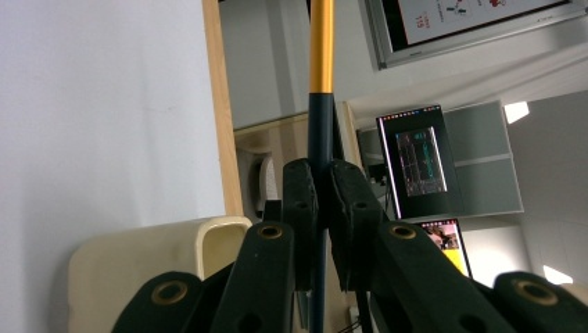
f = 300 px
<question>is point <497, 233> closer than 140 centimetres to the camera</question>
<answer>No.</answer>
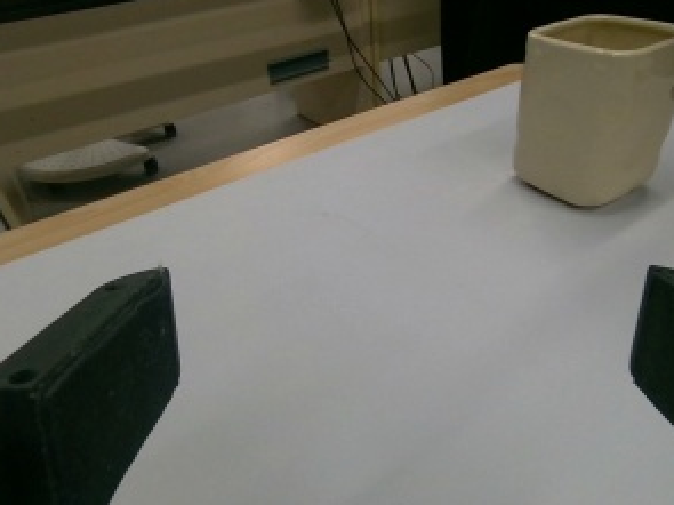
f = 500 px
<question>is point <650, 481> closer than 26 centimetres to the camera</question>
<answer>Yes.</answer>
